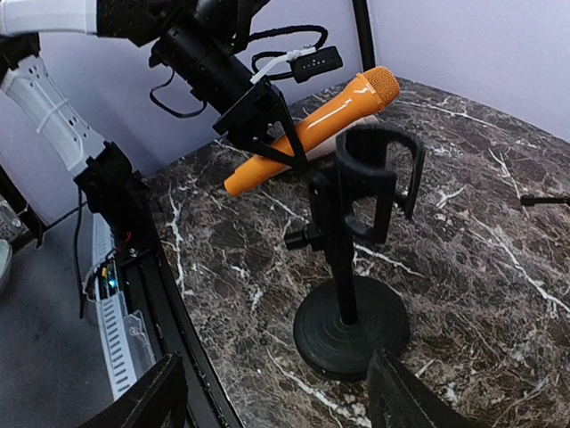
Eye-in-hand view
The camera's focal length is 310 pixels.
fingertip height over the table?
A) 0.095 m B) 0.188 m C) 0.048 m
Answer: B
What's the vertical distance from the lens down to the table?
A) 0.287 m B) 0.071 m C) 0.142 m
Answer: A
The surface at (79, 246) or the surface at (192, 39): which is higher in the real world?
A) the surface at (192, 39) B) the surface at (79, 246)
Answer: A
